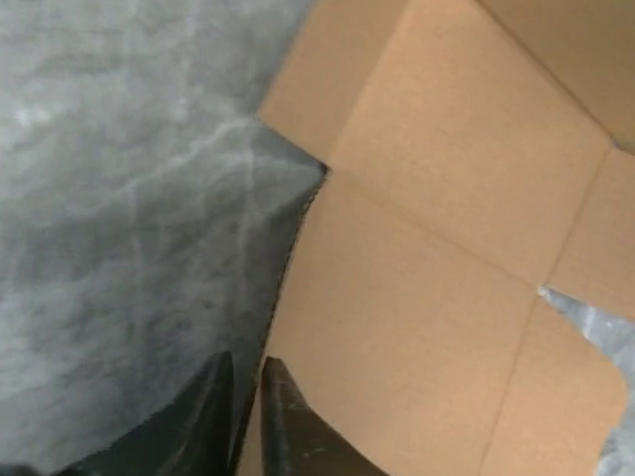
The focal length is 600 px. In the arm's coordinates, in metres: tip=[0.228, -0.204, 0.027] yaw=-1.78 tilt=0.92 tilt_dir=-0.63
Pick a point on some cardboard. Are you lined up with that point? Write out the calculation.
Cardboard: at (480, 188)
Spot straight below the gripper: (223, 359)
Offset right in the picture: about 0.085 m
Offset up in the picture: about 0.051 m
Picture right, in the arm's axes = (cos(yaw), sin(yaw)) = (cos(-1.78), sin(-1.78)) = (-0.208, -0.978)
Picture up, in the arm's axes = (-sin(yaw), cos(yaw)) = (0.978, -0.208)
Move = offset right * picture right + offset up * picture up = 0.085 * (-0.208, -0.978) + 0.051 * (0.978, -0.208) = (0.032, -0.094) m
Target = tip + move = (0.228, -0.204) + (0.032, -0.094) = (0.260, -0.298) m
Length of the move = sqrt(0.032^2 + (-0.094)^2) = 0.099 m
Lined up (within 0.02 m)? 0.099 >= 0.02, so no
